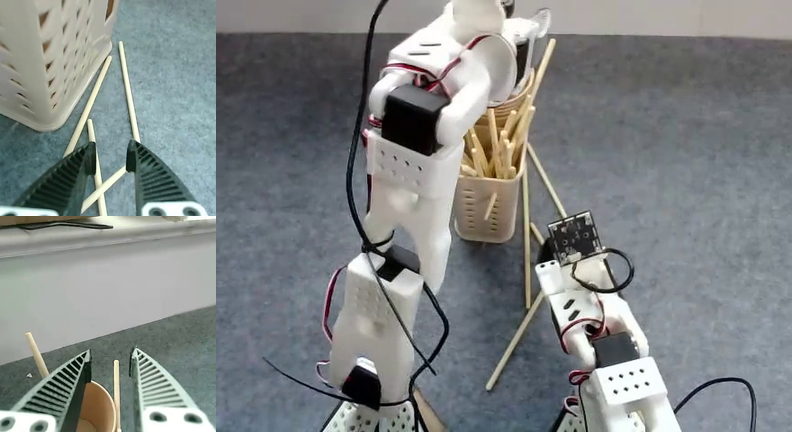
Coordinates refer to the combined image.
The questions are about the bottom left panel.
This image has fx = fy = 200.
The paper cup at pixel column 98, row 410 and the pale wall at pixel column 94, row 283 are 24.9 cm apart.
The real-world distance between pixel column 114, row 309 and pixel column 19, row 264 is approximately 22.4 cm.
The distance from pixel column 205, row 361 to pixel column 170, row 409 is 43.7 cm.
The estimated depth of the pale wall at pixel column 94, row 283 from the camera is 40.2 cm.
